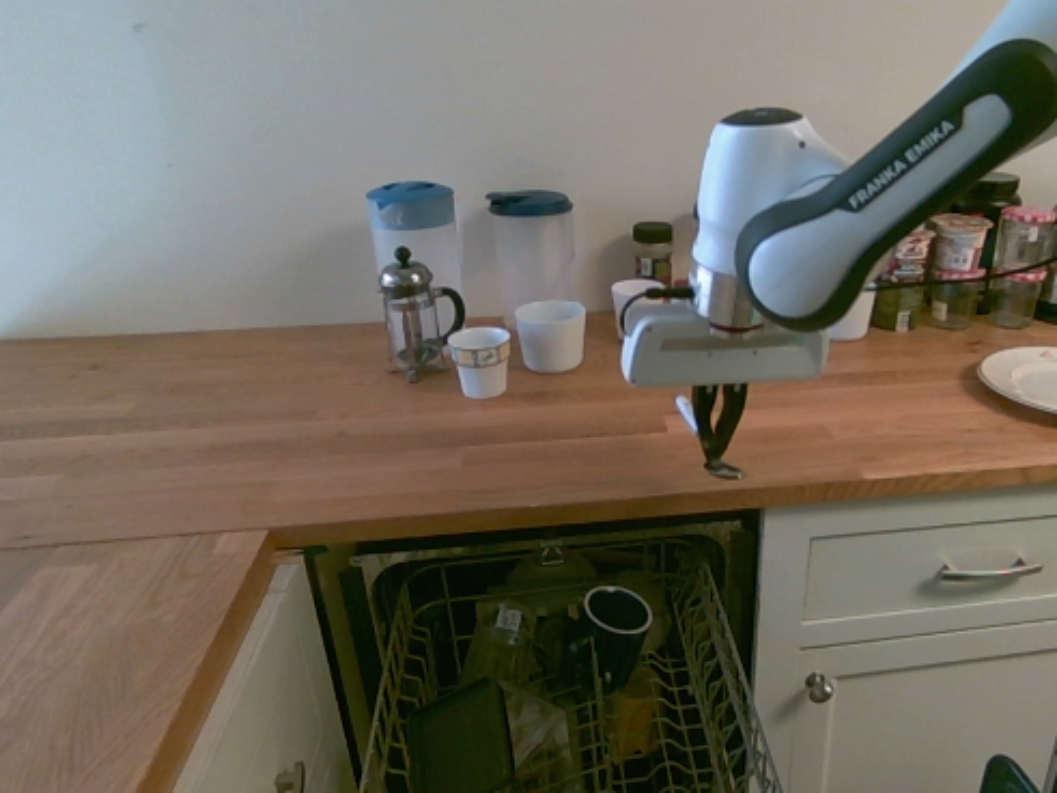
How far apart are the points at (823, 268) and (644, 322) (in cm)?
21.3
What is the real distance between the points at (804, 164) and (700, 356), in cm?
20.2
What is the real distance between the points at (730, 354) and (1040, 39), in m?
0.373
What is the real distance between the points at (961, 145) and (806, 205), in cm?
10.8
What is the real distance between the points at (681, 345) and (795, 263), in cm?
20.7
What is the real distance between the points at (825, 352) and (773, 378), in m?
0.055
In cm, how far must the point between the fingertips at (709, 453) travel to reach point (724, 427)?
4.3
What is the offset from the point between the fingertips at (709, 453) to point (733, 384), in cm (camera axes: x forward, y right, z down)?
-5.9, 2.0, -7.0
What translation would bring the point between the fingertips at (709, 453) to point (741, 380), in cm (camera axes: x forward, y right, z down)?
-6.8, 2.7, -7.4
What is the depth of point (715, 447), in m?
0.882
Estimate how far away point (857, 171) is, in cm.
58.0
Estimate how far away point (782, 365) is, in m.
0.830
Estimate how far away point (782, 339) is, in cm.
81.7
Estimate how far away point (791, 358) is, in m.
0.828
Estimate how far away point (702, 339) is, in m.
0.799
